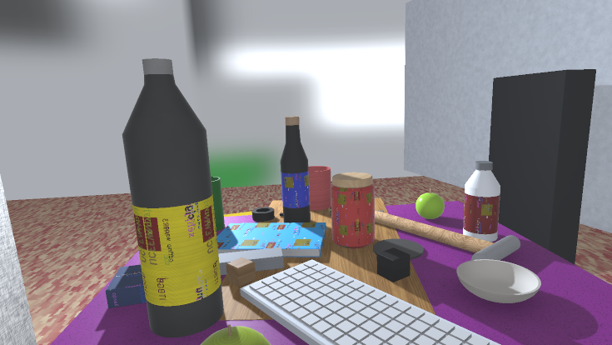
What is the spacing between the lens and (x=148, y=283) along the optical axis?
0.430 metres

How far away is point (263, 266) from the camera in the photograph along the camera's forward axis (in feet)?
1.940

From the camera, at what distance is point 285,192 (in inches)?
31.21

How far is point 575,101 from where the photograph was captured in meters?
1.982

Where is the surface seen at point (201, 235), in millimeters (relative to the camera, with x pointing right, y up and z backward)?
(-119, -72, -429)

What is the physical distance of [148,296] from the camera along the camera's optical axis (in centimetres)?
43.6

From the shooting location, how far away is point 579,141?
6.650ft

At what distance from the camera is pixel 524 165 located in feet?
7.655

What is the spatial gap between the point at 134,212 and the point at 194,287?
108 millimetres

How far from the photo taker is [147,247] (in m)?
0.418

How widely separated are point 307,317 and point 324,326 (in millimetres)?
27

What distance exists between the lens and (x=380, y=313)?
42.4 cm

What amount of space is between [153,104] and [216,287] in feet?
0.738

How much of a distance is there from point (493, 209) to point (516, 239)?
67 millimetres

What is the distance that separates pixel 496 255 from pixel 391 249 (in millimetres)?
164

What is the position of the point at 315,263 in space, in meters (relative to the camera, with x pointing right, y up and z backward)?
(0.016, -0.141, -0.567)

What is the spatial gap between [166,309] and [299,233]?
315 millimetres

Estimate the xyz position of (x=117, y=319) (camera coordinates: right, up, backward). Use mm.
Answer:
(-237, -186, -481)
